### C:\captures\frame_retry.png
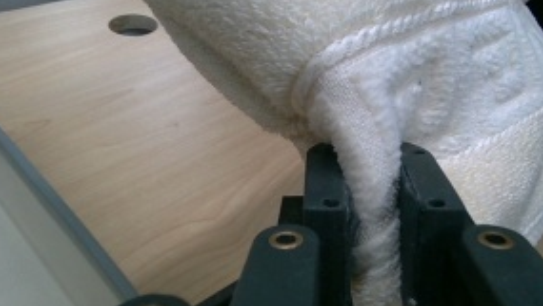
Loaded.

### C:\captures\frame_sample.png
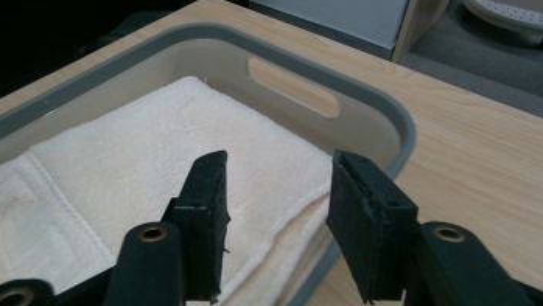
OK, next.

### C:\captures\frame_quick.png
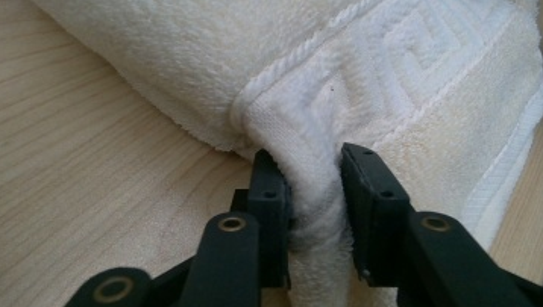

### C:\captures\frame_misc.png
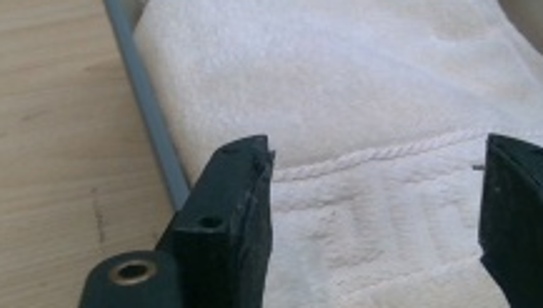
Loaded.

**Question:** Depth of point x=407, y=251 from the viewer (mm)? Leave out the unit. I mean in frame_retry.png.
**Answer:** 83

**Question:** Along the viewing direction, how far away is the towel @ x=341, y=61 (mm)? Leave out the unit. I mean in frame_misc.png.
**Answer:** 204

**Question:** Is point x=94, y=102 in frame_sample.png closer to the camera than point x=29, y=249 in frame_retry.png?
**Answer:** Yes.

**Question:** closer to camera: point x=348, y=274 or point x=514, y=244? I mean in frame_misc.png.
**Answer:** point x=514, y=244

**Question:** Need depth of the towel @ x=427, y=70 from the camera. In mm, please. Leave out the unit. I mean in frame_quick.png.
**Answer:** 115

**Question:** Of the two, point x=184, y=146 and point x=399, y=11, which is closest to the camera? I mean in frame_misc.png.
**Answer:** point x=184, y=146

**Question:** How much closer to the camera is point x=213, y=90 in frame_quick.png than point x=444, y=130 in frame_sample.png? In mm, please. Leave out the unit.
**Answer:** 222

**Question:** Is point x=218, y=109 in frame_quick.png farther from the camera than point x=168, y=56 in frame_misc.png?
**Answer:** No.

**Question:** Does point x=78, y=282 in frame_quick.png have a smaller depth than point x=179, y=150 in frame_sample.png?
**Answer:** Yes.

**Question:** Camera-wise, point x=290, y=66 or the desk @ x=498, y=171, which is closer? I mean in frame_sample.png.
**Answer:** point x=290, y=66

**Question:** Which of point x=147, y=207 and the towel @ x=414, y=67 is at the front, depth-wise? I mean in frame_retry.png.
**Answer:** towel @ x=414, y=67

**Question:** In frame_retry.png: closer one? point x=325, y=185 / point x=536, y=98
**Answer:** point x=325, y=185

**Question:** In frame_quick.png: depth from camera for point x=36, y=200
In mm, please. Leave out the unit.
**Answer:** 96

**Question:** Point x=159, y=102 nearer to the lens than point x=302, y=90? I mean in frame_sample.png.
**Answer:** Yes.

